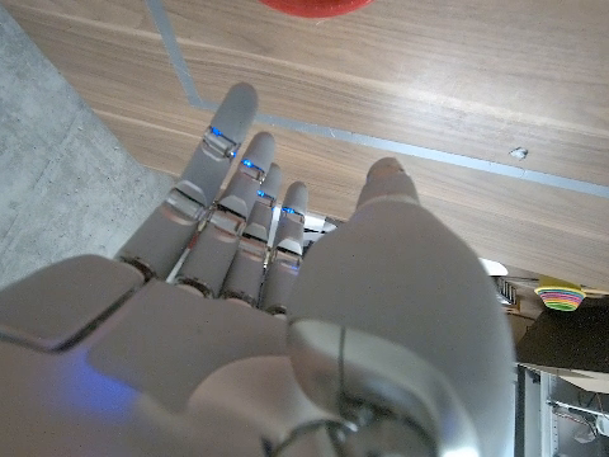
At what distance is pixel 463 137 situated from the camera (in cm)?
33.6

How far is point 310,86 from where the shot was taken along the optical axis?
0.33 meters

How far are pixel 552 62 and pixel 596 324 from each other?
80.2cm

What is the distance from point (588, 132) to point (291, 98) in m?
0.30

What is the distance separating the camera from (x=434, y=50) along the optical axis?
10.20 inches

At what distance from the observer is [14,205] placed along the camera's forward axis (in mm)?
395

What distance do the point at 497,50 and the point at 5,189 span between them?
0.61 m

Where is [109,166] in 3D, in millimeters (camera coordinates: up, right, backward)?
(117, -402, -560)

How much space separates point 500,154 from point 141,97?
19.41 inches

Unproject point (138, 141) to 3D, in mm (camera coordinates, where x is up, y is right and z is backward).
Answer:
(157, -326, -538)

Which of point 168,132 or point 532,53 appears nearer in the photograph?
point 532,53

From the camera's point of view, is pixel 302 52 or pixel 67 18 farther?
pixel 67 18

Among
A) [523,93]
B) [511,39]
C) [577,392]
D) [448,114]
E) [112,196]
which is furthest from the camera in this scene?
[577,392]

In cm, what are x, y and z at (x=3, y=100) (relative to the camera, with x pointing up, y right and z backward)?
(15.7, -40.2, -35.5)

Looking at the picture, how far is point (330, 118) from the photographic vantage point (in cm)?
36.0

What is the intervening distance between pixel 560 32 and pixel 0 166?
2.072ft

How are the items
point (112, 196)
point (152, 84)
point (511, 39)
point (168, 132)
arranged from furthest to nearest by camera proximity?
1. point (112, 196)
2. point (168, 132)
3. point (152, 84)
4. point (511, 39)

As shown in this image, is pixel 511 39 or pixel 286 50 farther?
pixel 286 50

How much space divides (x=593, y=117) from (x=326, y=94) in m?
0.25

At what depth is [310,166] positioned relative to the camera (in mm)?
467

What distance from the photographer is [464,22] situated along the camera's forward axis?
235 mm

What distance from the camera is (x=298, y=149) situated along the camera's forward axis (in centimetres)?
43.2

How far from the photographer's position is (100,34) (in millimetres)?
333
